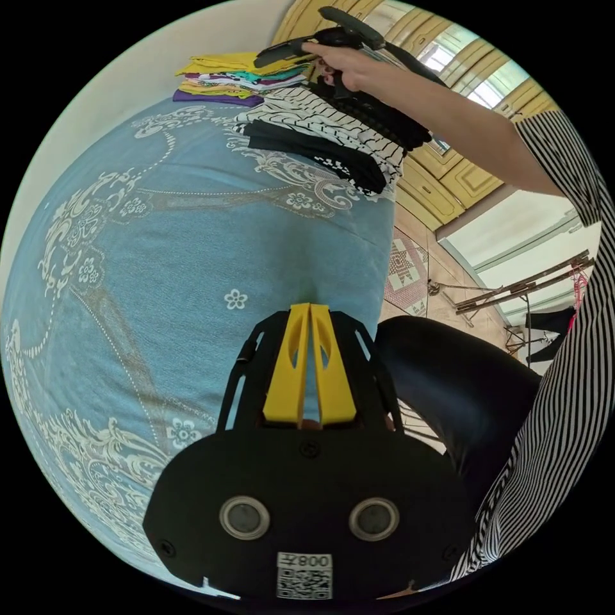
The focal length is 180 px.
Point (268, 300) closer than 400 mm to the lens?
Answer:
yes
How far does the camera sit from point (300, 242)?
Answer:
229 mm
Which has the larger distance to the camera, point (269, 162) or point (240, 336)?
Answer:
point (269, 162)
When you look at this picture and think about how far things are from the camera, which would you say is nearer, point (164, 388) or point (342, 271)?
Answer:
point (164, 388)
